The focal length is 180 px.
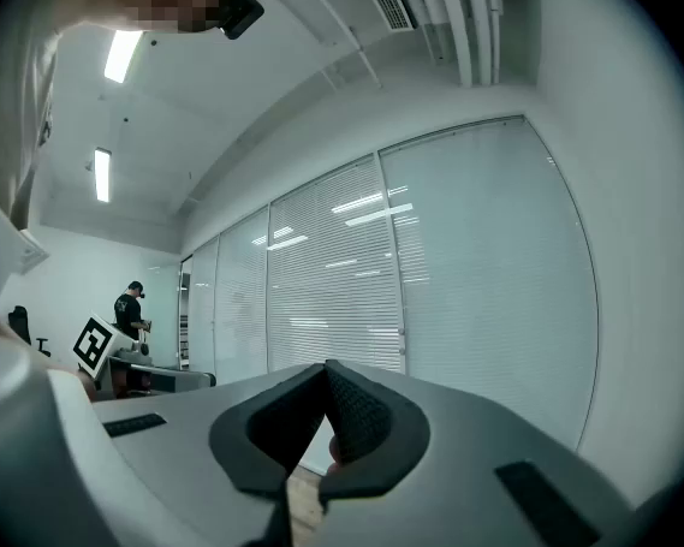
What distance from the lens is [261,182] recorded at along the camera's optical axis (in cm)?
186.5

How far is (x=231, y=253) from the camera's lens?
196.2 cm

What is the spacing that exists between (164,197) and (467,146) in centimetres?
483.0

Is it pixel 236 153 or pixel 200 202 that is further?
pixel 200 202

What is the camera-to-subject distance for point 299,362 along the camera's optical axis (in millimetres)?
1233

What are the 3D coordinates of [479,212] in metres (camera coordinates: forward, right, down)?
(0.833, 0.739, -0.322)

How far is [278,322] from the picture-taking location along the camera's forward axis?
4.574 ft

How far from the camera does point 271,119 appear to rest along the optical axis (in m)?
1.794

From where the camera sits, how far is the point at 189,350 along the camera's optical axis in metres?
2.346

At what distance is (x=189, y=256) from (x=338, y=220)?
351.9cm

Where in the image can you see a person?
(131, 309)

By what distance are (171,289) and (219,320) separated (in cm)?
242.8

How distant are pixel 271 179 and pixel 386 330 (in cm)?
185.9

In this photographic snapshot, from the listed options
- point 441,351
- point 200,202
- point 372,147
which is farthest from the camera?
point 200,202

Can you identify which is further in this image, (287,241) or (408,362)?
(287,241)

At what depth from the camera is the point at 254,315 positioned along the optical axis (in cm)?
155.5

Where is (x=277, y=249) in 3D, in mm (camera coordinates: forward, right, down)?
(1538, -574, -214)

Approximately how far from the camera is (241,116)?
154.2cm
